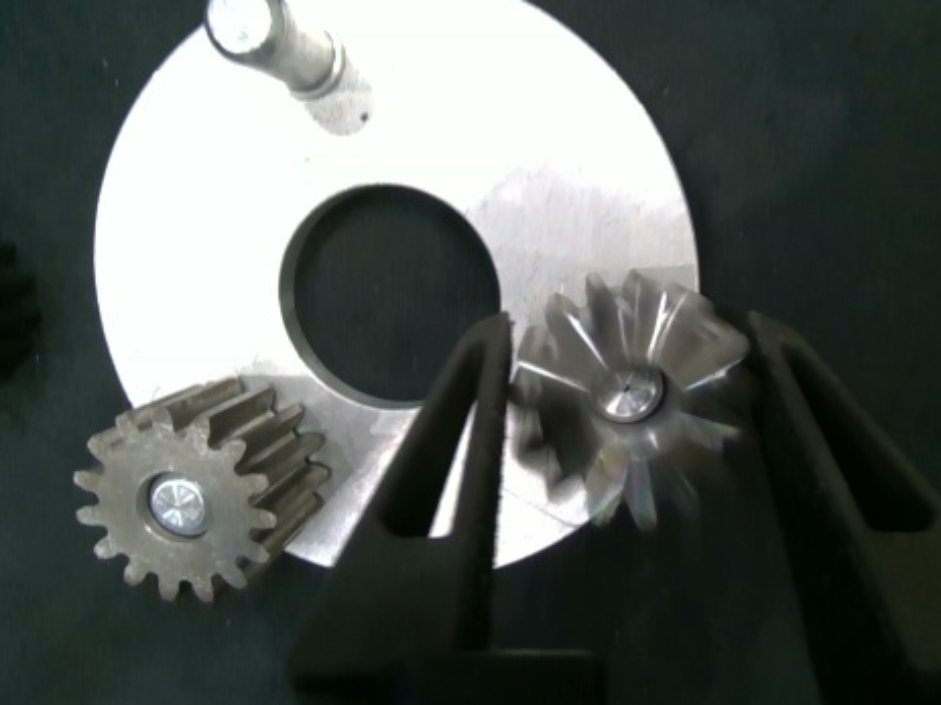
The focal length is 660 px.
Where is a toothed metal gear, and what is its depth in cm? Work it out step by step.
Position in the image: (206, 478)
Edges: (169, 396), (242, 588)
Span in the image = √((242 - 169)² + (588 - 396)²) = 205 px
Actual span ≈ 4.1 cm
Depth = focal length × actual span / span in the image = 660 × 4.1 / 205 = 13.2 cm
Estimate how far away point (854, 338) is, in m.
0.149
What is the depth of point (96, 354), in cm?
16.1
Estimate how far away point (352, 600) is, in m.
0.069
